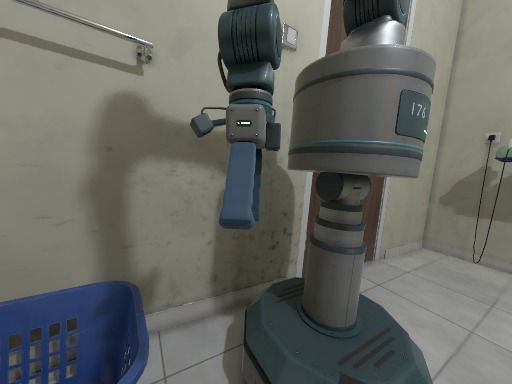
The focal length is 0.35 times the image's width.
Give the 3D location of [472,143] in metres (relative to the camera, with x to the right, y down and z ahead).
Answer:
(1.888, -0.423, 1.723)

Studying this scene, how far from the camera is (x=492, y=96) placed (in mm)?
1630

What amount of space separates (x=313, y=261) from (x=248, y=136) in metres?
0.477

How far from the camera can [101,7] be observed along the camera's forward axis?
56.2 cm

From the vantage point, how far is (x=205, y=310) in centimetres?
84.4

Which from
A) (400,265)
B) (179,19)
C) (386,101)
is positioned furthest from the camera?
(400,265)

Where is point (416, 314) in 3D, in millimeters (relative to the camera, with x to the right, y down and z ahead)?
(787, 601, 969)

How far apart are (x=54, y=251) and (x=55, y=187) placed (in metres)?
0.188

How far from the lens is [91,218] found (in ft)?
2.004

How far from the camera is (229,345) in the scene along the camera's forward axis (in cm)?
71.7

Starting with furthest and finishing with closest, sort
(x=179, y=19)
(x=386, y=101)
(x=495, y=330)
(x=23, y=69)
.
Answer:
(x=495, y=330) → (x=179, y=19) → (x=23, y=69) → (x=386, y=101)

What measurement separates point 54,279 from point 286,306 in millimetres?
710

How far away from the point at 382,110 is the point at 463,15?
2552mm

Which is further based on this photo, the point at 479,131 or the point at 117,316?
the point at 479,131

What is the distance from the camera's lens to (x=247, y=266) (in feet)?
3.075

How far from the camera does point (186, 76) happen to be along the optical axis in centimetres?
69.7

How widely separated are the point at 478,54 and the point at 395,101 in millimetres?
2309

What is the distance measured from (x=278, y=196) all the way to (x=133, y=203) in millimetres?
611

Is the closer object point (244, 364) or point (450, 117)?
point (244, 364)

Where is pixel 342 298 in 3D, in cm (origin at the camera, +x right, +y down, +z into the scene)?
(23.8, 29.3, 54.5)

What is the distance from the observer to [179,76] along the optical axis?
2.251ft

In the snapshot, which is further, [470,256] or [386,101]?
[470,256]

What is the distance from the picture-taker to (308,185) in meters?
1.078
